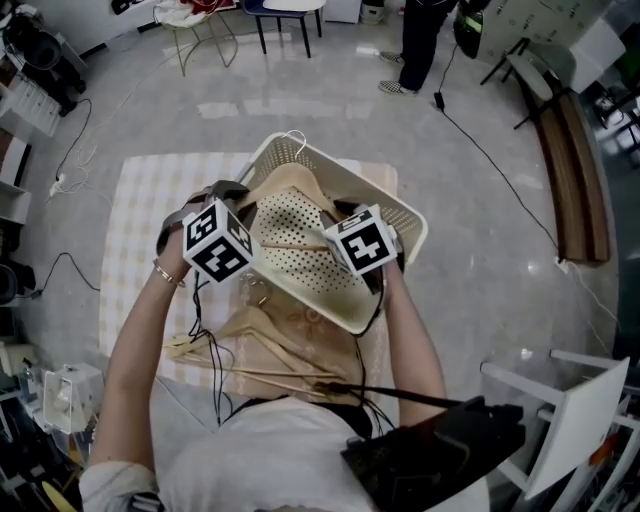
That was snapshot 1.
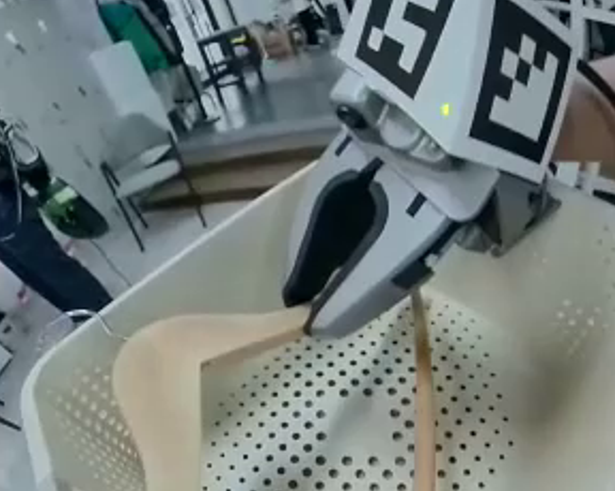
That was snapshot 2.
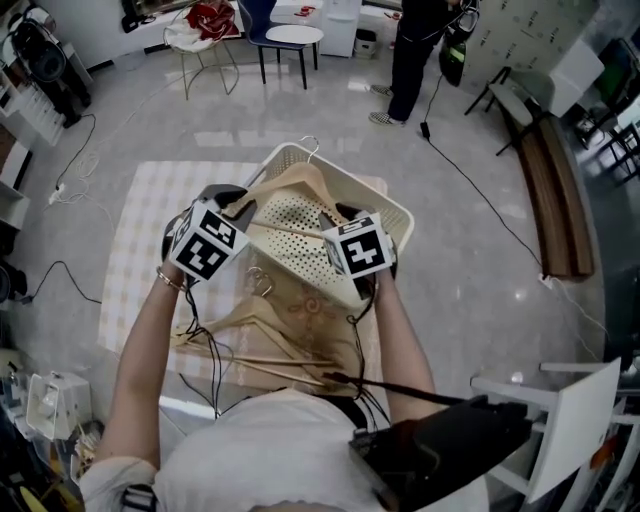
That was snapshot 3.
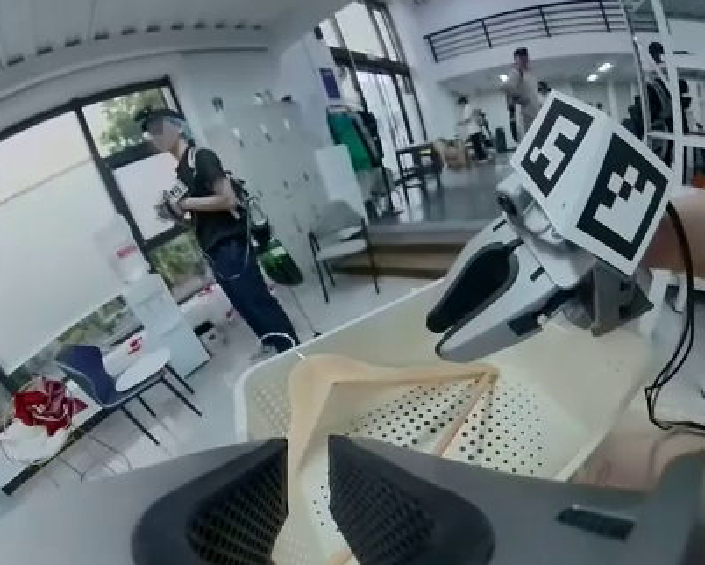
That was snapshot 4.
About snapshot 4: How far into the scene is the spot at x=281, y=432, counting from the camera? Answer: 28 cm
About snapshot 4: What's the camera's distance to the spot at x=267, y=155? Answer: 220 cm
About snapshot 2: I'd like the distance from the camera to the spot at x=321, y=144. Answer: 232 cm
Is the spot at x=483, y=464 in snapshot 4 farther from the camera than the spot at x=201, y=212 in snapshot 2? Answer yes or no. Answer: no
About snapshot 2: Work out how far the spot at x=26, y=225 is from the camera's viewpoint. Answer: 95 cm
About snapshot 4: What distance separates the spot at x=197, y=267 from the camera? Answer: 248 cm
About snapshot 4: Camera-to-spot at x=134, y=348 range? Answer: 144 cm
